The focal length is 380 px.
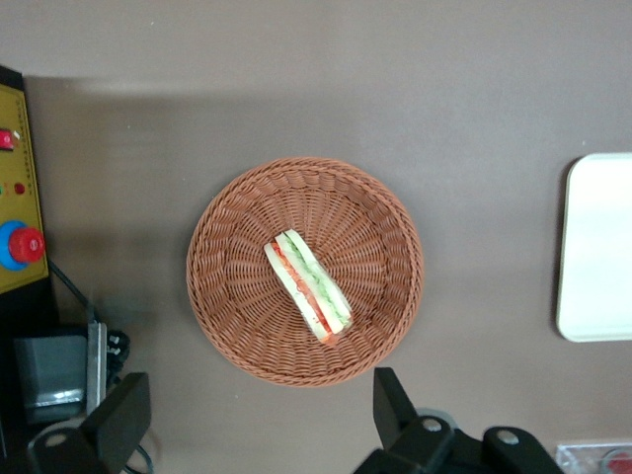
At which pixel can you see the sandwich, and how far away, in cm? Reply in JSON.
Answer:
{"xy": [307, 286], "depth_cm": 44.5}

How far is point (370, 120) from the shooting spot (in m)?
0.505

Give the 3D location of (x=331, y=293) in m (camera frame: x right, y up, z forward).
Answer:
(0.014, -0.059, 0.435)

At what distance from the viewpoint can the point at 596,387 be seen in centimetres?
57.4

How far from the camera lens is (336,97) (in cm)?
49.9

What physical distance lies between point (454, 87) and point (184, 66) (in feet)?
1.156

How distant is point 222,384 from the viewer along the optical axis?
55.2 cm

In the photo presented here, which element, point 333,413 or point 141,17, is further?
point 333,413

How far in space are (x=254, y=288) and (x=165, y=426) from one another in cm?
25.2

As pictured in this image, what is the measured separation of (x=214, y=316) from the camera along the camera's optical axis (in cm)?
49.3

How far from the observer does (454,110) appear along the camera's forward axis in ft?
1.664

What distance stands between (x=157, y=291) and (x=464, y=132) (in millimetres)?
471

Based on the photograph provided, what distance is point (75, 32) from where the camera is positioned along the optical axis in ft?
1.563

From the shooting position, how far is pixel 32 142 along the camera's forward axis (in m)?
0.490

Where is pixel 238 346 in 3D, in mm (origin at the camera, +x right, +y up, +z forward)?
(-105, -136, 501)

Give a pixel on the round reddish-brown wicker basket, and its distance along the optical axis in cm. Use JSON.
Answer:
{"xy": [232, 318], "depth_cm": 51.6}

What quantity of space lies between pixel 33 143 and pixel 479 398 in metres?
0.713

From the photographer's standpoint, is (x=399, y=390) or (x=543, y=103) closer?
(x=399, y=390)

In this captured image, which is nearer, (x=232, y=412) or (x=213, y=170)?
(x=213, y=170)
